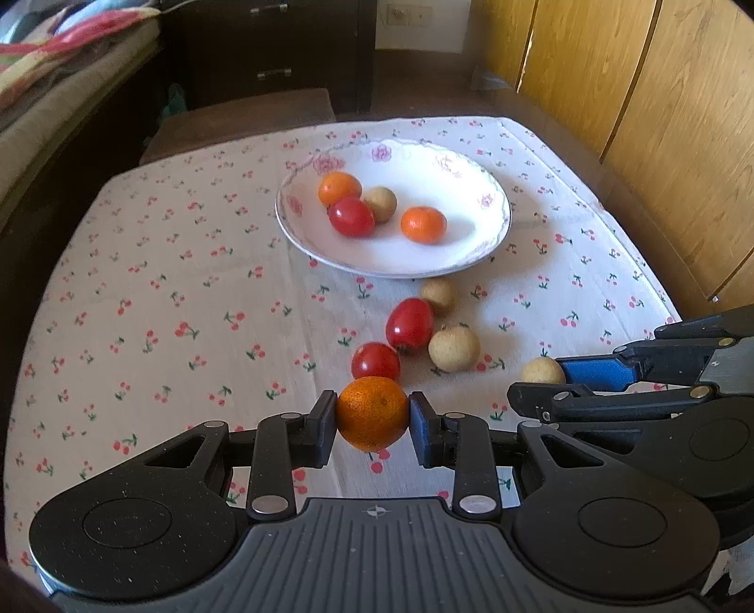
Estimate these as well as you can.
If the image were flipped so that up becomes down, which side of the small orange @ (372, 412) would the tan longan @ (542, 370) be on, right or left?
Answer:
right
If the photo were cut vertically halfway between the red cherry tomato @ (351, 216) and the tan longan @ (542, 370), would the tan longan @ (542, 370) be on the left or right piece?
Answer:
right
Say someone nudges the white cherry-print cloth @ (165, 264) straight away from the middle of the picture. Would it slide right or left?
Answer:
left
